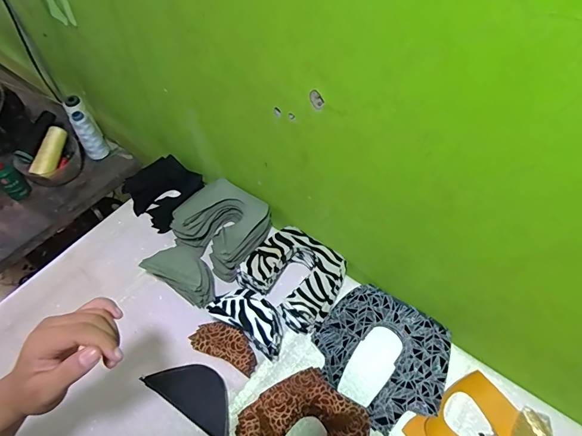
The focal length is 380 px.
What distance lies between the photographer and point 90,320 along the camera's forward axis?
1.060ft

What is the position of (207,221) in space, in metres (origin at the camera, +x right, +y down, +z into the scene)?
(-0.154, 0.006, 0.714)

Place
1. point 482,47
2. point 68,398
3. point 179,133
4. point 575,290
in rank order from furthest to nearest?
point 179,133 → point 68,398 → point 575,290 → point 482,47

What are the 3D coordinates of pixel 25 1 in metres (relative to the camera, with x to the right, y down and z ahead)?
(-0.588, -0.481, 0.854)

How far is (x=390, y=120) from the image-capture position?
15.96 inches

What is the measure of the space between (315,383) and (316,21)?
1.523ft

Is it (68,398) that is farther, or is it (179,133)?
(179,133)

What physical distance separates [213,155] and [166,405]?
1.430ft

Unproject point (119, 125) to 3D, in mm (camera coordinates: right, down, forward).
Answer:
(-401, -215, 899)

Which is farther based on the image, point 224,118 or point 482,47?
point 224,118

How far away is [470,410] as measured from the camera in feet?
1.842

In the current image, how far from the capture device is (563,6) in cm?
24.7

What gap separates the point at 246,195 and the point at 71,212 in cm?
38.4

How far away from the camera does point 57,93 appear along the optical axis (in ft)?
3.478

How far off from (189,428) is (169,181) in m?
0.457

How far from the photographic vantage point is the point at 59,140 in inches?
32.31

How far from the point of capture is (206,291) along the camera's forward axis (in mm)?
624

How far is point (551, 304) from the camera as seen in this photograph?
0.454 m

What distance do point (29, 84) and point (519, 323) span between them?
4.546 feet

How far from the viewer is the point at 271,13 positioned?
1.350 feet

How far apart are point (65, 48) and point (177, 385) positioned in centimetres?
83.1

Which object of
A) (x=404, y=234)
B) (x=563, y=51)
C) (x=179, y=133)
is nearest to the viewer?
(x=563, y=51)

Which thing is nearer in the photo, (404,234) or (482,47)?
(482,47)
